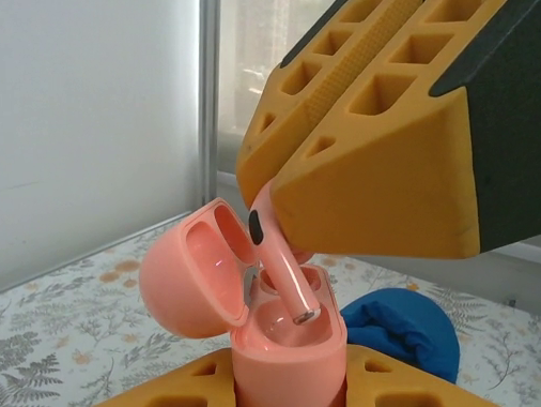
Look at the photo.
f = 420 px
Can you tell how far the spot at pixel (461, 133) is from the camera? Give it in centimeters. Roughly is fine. 7 centimeters
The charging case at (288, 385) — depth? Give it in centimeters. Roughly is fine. 7 centimeters
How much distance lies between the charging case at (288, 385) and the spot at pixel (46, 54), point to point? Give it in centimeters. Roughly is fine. 70 centimeters
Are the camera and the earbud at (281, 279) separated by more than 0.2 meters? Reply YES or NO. NO
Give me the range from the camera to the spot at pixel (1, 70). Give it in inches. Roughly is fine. 23 inches
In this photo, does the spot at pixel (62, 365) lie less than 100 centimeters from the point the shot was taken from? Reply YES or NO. YES
